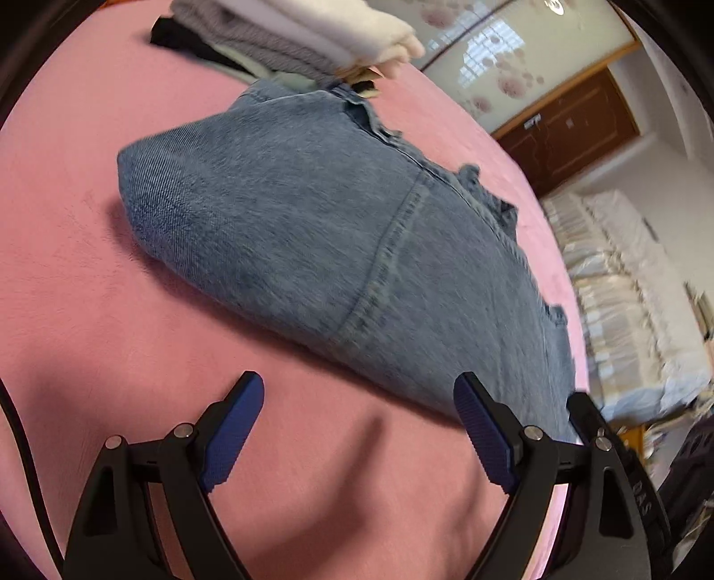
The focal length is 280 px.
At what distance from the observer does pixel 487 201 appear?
13.79 inches

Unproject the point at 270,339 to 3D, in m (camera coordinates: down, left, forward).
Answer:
(0.016, 0.037, 0.115)

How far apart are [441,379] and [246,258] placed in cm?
11.8

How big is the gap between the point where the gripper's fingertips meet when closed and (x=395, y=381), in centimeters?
2.3

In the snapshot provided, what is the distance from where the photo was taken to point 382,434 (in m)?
0.126

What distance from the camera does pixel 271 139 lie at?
14.2cm

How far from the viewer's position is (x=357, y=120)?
0.730 feet

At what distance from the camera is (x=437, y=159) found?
1.177 ft

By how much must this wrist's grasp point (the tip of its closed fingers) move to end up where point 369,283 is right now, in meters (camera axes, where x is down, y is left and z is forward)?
(-0.044, -0.007, 0.005)

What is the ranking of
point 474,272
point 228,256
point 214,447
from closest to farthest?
1. point 214,447
2. point 228,256
3. point 474,272

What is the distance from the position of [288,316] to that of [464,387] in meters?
0.077

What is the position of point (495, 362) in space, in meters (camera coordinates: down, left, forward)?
(0.046, -0.108, 0.190)

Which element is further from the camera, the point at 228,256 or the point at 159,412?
the point at 228,256

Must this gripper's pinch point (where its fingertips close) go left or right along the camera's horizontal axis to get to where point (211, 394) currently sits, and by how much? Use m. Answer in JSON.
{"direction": "left", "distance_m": 0.053}

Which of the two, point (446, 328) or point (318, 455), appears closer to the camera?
point (318, 455)

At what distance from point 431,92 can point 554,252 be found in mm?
713

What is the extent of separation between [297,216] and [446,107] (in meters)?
0.917

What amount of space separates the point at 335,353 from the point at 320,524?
80mm

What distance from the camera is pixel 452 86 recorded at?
140.3 centimetres

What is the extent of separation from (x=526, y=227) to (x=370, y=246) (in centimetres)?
60.5

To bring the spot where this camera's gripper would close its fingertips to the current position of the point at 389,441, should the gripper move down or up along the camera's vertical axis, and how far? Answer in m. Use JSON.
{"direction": "down", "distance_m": 0.034}

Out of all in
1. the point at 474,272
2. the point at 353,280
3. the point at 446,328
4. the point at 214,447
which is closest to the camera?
the point at 214,447

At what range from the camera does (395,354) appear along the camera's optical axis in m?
0.132

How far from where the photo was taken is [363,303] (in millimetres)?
128

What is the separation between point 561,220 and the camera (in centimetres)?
138.4

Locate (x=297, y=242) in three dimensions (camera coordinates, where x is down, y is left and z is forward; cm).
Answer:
(-2.7, 2.6, 12.1)
